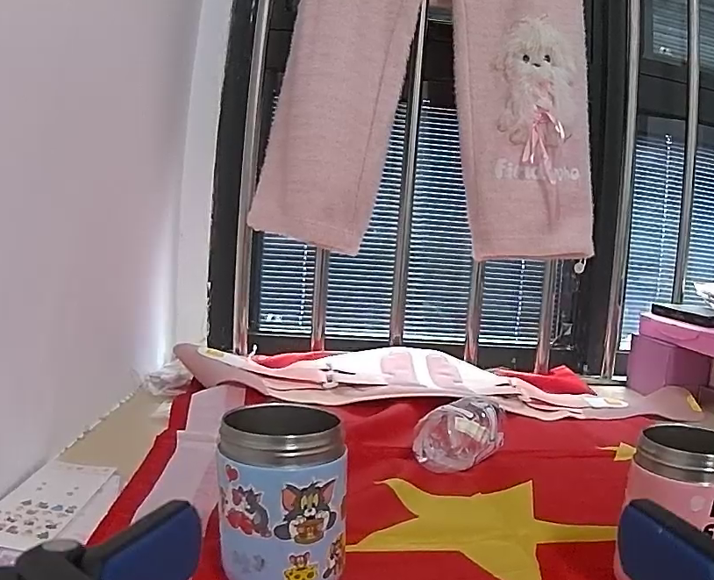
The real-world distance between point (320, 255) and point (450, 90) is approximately 372 millimeters.
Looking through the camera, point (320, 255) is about 1111 millimeters away.
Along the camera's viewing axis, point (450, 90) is 1119 millimeters out.
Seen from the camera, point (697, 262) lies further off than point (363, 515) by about 633 millimeters.
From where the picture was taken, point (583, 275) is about 1209 millimeters away.
